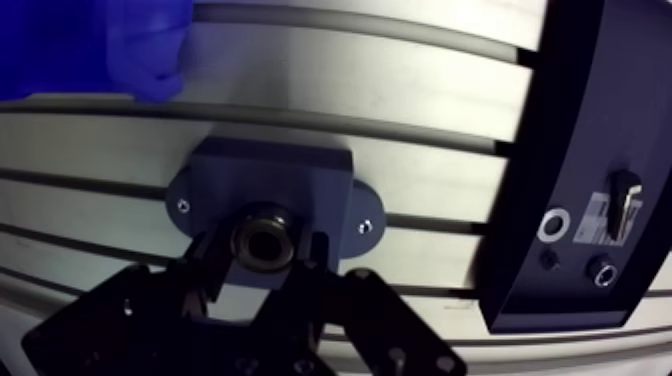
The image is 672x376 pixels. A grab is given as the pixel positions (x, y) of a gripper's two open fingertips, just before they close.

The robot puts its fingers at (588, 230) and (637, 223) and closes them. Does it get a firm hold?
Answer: Yes

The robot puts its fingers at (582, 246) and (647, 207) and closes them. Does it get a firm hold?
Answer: Yes

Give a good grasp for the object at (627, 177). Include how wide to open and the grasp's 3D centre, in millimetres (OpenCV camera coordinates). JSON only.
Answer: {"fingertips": [[617, 248], [629, 153]], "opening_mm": 70, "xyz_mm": [182, 4, 188]}

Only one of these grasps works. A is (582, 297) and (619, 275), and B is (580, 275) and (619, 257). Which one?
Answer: B

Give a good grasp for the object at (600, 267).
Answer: [[581, 275], [617, 261]]

